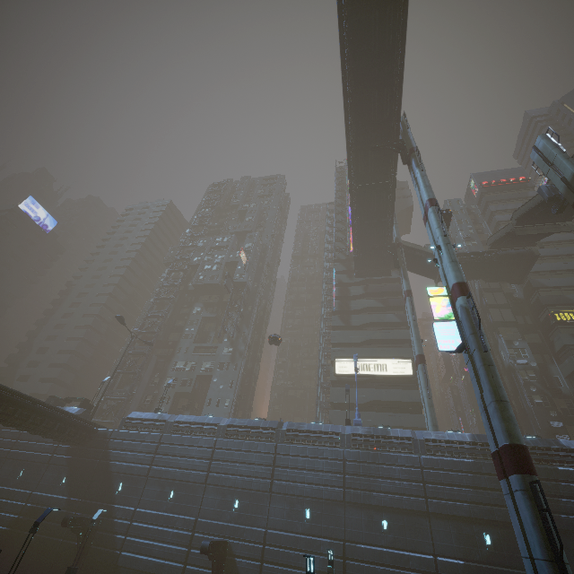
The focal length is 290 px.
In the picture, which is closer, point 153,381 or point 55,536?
point 55,536

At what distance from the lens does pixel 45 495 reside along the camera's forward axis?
27547mm

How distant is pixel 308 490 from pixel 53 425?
23763mm

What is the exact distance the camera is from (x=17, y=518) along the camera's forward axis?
88.0 feet

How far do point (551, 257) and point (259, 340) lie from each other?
50150 millimetres

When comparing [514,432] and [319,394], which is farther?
[319,394]

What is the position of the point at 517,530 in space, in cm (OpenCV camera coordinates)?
(933, 984, 1159)

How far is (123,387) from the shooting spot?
52250 millimetres

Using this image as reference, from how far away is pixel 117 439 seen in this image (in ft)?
97.6

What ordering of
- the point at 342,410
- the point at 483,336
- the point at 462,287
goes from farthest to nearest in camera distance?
the point at 342,410
the point at 462,287
the point at 483,336

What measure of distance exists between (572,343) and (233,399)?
1803 inches

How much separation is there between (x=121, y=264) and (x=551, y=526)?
84858 millimetres

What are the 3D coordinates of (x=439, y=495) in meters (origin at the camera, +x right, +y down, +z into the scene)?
(11.27, 15.46, 21.28)

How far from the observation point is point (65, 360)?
57.5m

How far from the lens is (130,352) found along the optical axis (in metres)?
51.8

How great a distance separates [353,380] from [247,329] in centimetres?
2166

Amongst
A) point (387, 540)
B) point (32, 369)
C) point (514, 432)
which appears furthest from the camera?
point (32, 369)

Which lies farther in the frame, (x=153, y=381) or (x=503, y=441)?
(x=153, y=381)

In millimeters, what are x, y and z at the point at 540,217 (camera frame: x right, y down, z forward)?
(27381, -7512, 31016)

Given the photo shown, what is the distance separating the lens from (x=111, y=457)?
93.4ft

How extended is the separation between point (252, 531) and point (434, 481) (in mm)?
14558

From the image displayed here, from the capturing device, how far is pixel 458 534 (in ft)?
65.4

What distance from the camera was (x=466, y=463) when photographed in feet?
72.6
